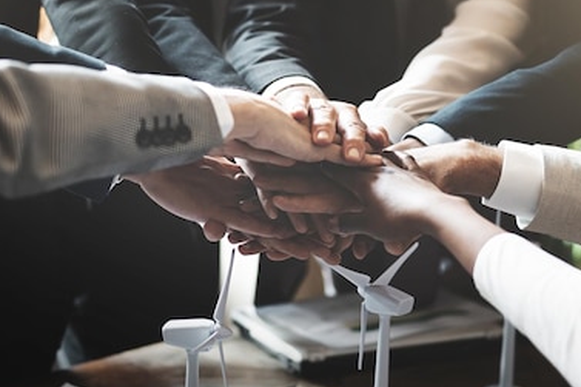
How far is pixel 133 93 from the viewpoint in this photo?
38.5 inches

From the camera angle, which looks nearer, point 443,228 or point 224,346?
point 443,228

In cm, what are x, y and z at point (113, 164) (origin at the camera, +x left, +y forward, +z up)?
(17, 98, 3)

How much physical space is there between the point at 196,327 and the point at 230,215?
0.95ft

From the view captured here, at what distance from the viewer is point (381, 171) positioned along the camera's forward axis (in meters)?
1.28

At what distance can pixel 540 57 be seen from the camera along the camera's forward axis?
167 centimetres

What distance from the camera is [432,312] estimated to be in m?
1.63

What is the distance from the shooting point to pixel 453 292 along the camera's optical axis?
1.80m

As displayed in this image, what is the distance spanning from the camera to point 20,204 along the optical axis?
147 cm

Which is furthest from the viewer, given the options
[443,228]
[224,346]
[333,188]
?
[224,346]

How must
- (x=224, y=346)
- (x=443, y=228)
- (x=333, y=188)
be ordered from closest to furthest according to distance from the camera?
1. (x=443, y=228)
2. (x=333, y=188)
3. (x=224, y=346)

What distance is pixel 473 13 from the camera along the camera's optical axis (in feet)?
5.51

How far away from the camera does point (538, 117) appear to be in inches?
62.3

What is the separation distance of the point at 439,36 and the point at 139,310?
67 cm

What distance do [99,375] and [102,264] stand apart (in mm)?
255

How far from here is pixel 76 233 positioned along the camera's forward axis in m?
1.59

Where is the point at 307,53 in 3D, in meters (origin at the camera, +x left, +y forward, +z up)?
(-0.03, 1.56, 0.21)

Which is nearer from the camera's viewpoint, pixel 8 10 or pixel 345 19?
pixel 8 10

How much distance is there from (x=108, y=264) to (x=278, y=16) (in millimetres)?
480

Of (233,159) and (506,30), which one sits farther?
(506,30)

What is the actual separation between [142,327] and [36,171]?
2.71 feet

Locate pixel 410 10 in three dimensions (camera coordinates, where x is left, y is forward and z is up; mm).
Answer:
(-196, 1660, 298)

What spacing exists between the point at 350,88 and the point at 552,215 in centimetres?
43
